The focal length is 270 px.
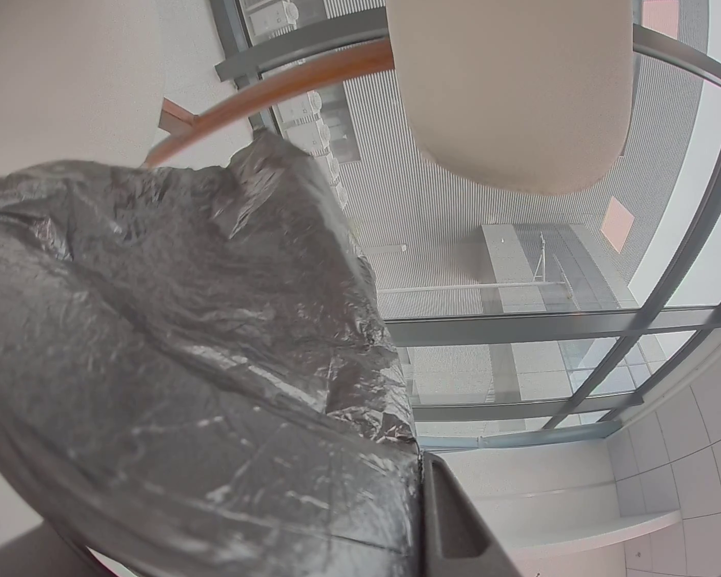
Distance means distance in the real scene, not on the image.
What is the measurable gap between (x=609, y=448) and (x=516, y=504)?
1.693m

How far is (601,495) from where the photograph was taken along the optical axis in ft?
6.355

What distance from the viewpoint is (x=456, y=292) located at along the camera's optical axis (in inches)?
54.97

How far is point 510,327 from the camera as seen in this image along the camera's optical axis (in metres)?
1.375

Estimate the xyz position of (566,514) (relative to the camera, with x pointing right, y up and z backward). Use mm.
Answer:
(2539, -2894, -1965)

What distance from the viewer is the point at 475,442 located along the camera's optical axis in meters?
2.821

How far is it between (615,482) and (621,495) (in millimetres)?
226

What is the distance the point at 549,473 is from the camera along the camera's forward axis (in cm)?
240.1

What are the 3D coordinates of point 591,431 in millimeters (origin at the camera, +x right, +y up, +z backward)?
(3064, -1896, -2391)

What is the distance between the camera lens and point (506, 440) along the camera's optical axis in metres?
2.717

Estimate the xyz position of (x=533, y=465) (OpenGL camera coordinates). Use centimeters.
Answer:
(222.7, -234.6, -253.5)

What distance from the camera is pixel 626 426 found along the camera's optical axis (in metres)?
2.067

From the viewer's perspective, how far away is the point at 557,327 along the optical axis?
127.3 centimetres

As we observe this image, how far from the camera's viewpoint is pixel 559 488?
2230 millimetres
